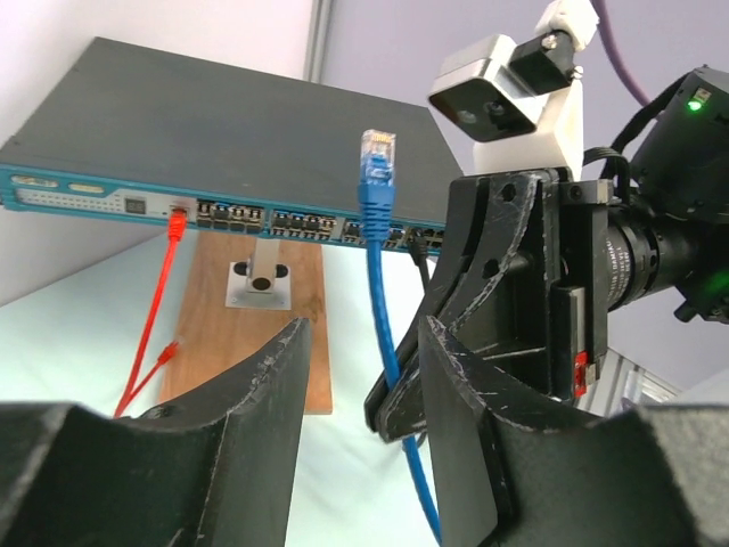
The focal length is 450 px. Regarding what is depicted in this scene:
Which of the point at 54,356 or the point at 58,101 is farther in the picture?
the point at 54,356

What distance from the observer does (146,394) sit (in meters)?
0.560

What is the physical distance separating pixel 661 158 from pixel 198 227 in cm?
34.9

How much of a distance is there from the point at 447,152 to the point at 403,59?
33.6cm

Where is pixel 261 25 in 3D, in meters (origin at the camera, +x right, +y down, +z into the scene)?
(-0.180, -0.423, 0.743)

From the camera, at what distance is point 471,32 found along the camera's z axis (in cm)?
72.2

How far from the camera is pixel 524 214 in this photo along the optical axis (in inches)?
7.11

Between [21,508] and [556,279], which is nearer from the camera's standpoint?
[21,508]

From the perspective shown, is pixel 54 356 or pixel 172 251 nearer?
pixel 172 251

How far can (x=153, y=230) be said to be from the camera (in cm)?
76.0

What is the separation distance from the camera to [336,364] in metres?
0.666

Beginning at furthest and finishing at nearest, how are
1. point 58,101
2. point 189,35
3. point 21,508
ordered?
point 189,35 → point 58,101 → point 21,508

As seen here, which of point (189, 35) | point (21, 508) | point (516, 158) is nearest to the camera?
point (21, 508)

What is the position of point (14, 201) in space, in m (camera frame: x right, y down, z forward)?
(-0.292, -0.062, 0.363)

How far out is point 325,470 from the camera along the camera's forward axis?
1.788 feet

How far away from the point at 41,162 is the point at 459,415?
407mm

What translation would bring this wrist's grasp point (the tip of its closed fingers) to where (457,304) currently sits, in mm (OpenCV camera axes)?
(38, -6, 34)

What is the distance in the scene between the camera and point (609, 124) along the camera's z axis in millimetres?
669

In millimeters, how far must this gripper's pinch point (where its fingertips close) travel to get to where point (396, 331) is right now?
600

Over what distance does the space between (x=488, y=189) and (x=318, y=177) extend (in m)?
0.271

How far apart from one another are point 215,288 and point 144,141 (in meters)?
0.327

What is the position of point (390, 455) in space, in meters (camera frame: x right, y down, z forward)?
(0.028, 0.233, 0.580)

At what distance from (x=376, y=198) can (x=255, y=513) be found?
4.90 inches

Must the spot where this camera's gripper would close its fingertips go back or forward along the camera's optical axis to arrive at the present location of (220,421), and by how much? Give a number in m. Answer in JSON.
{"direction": "back", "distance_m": 0.084}

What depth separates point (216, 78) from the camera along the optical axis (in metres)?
0.548

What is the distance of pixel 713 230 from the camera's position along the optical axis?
0.234 meters

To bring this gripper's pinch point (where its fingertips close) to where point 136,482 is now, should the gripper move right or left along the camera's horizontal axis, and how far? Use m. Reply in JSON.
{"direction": "left", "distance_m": 0.023}
